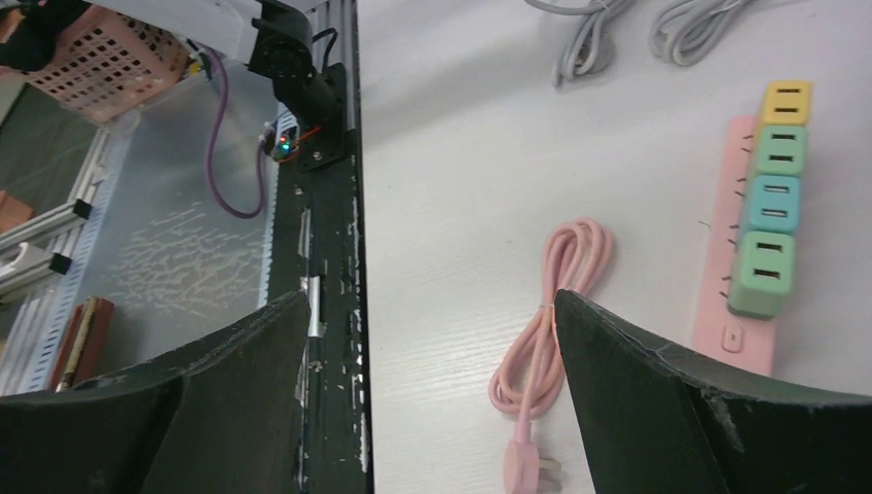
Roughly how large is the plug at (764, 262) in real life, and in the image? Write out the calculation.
Actual span ≈ 5.3 cm
Opposite edges: (756, 317), (769, 233)
Apparent span = sqrt((769 - 756)^2 + (317 - 233)^2) = 85 px
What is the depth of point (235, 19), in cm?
46.1
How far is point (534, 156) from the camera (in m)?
0.45
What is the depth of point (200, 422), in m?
0.08
